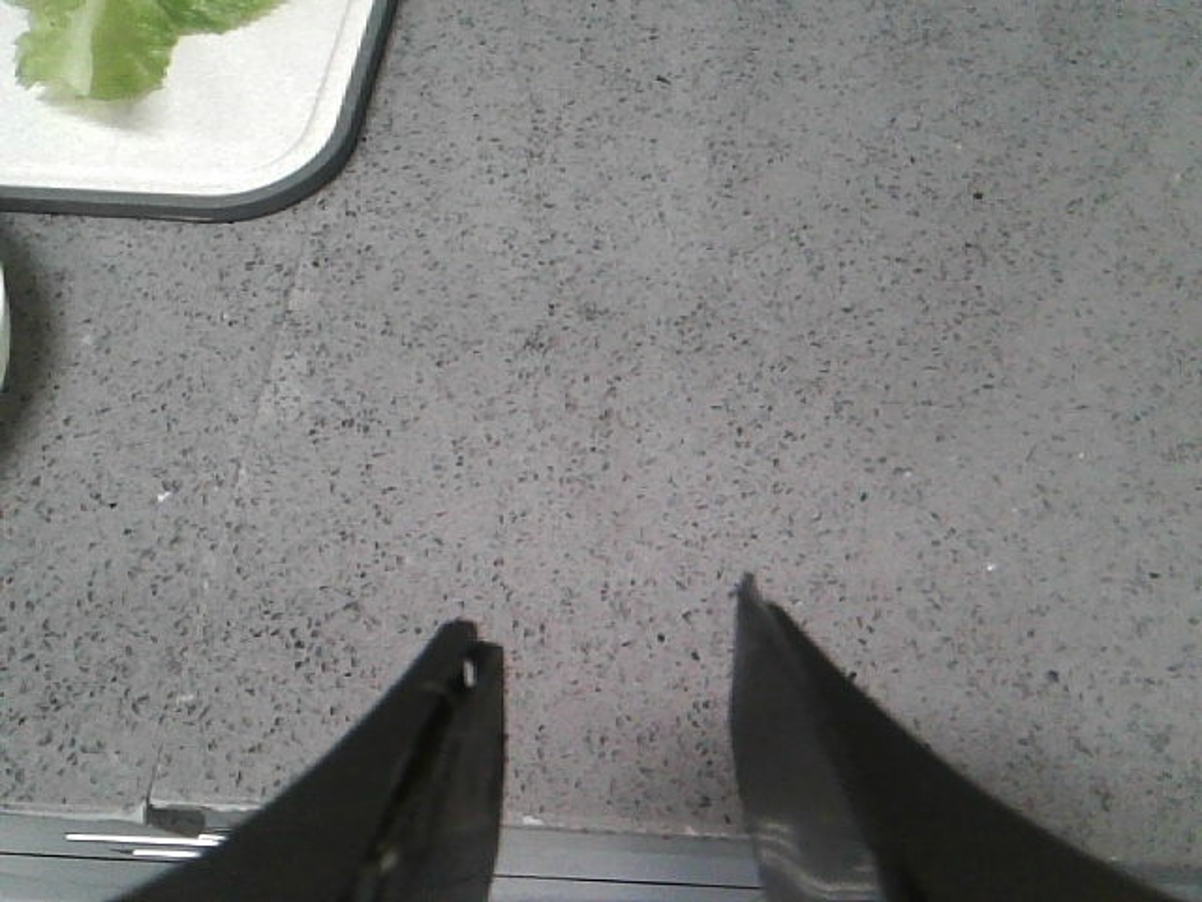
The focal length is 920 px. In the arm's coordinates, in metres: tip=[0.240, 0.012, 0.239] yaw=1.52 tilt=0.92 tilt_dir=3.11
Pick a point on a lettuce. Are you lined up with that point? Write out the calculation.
Lettuce: pixel (85, 47)
Going straight down, the gripper lands at: (634, 845)
Offset right in the image ~ -0.188 m
Offset up in the image ~ 0.260 m
Image right, in the arm's axes = (cos(yaw), sin(yaw)) = (cos(1.52), sin(1.52)) = (0.051, 0.999)
Image up, in the arm's axes = (-sin(yaw), cos(yaw)) = (-0.999, 0.051)
Move = offset right * image right + offset up * image up = -0.188 * (0.051, 0.999) + 0.260 * (-0.999, 0.051) = (-0.269, -0.175) m
New position = tip + move = (0.240, 0.012) + (-0.269, -0.175) = (-0.029, -0.163) m
Length of the move = sqrt((-0.269)**2 + (-0.175)**2) = 0.321 m
Lined up (within 0.02 m)? 0.321 >= 0.02, so no
